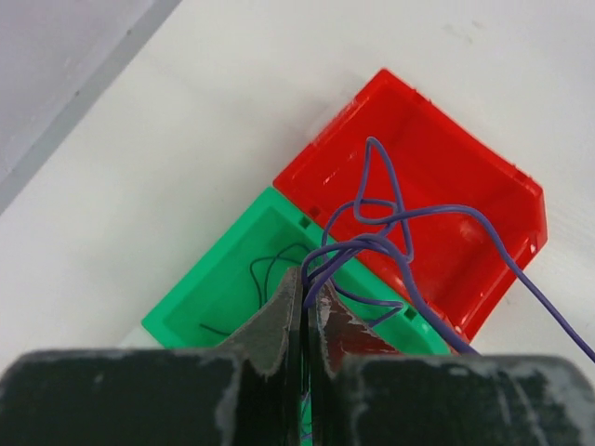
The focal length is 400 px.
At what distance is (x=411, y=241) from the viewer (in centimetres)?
31.5

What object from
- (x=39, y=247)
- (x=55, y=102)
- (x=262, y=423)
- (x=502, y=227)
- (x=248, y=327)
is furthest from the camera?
(x=55, y=102)

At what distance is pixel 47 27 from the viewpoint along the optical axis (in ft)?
1.058

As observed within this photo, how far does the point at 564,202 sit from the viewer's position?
0.342 m

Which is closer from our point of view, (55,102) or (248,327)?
(248,327)

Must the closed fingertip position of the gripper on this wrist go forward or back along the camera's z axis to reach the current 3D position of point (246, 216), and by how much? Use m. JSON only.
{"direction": "forward", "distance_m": 0.114}

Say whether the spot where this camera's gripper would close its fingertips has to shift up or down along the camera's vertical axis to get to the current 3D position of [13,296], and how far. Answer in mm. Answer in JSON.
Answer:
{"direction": "down", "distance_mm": 41}

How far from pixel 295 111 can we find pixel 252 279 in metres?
0.154

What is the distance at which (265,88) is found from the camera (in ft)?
1.209

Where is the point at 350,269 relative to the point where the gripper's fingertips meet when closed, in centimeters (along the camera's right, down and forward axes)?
(3.0, 1.1, 10.5)

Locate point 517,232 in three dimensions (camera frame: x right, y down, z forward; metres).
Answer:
(0.169, 0.008, 0.302)

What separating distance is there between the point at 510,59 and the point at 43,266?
45.6 cm

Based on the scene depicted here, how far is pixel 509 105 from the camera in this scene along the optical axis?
1.187 ft

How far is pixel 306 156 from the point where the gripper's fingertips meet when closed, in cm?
13.6

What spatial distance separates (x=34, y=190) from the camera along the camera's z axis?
351mm

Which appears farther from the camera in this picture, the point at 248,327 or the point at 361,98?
the point at 361,98

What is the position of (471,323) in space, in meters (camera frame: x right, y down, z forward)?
(0.123, 0.071, 0.279)

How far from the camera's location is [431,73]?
0.369 m

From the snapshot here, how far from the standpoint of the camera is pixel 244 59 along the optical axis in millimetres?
375

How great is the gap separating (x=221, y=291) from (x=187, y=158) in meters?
0.123

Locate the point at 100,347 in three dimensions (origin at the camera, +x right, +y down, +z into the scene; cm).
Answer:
(-15.6, 9.9, 32.3)

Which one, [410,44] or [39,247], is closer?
[39,247]

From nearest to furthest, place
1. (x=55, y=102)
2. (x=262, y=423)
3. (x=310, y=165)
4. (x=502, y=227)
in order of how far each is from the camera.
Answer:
(x=262, y=423) < (x=310, y=165) < (x=502, y=227) < (x=55, y=102)

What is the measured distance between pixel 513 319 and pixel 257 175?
9.66 inches

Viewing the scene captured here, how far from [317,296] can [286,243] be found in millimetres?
206

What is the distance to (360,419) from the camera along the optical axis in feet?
0.099
